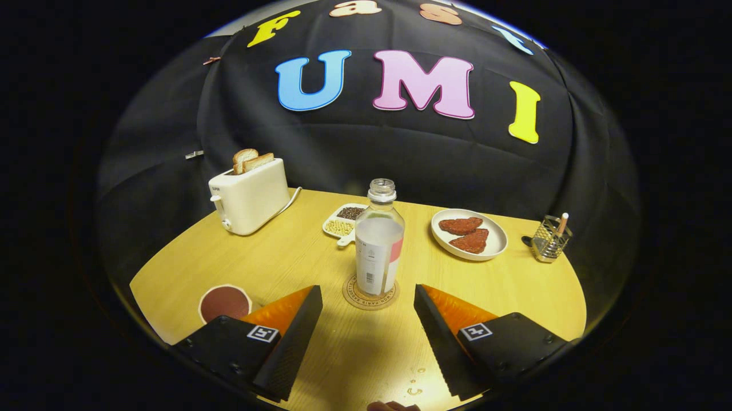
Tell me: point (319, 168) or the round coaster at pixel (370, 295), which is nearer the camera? That would be the round coaster at pixel (370, 295).
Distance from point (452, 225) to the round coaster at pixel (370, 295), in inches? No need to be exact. Straight line: 11 inches.
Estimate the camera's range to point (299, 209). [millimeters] Depth: 539 millimeters.
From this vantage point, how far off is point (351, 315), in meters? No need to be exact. Looks like 0.24 meters.
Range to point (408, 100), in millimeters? Roughly 489 millimeters from the viewpoint.
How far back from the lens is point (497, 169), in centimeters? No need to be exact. 55 centimeters.
